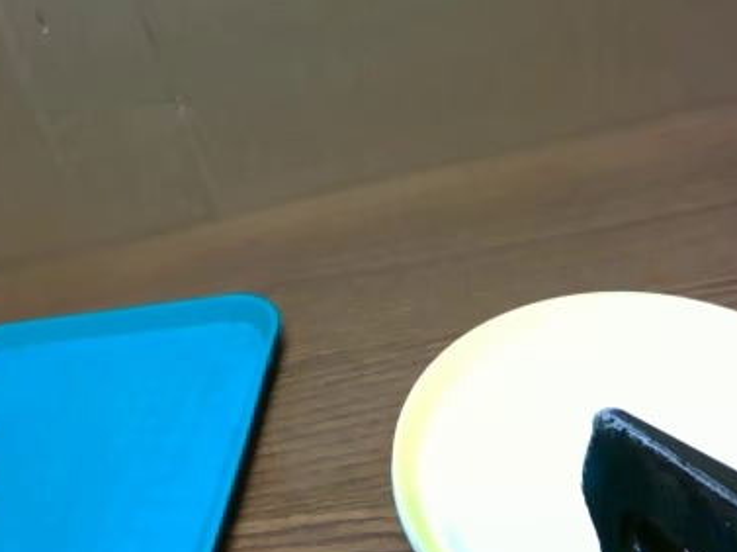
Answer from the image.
**fingertips—the small tray @ column 110, row 396 distance, in centimetres?**
36.1

